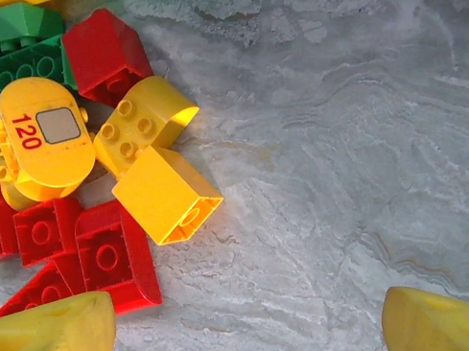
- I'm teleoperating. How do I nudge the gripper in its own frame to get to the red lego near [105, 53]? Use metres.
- 0.074 m to the left, 0.042 m up, 0.135 m forward
